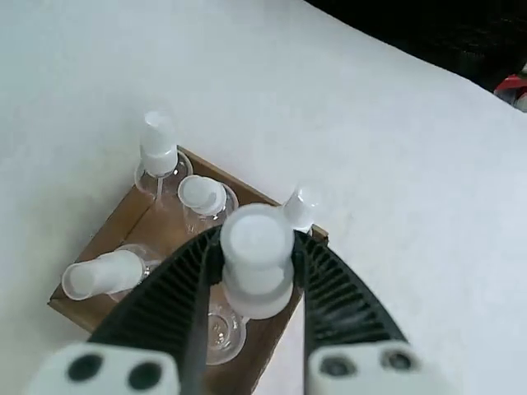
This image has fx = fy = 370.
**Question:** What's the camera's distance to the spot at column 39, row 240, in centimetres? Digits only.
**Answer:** 32.5

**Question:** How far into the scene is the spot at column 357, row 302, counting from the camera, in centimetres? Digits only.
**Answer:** 9.8

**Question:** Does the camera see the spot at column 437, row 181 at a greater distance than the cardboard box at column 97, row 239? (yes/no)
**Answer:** Yes.

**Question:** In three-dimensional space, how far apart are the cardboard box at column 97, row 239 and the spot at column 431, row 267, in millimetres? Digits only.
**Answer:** 307

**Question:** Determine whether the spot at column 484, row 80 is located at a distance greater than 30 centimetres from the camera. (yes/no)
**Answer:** Yes.

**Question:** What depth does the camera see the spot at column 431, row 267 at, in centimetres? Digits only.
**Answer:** 36.0

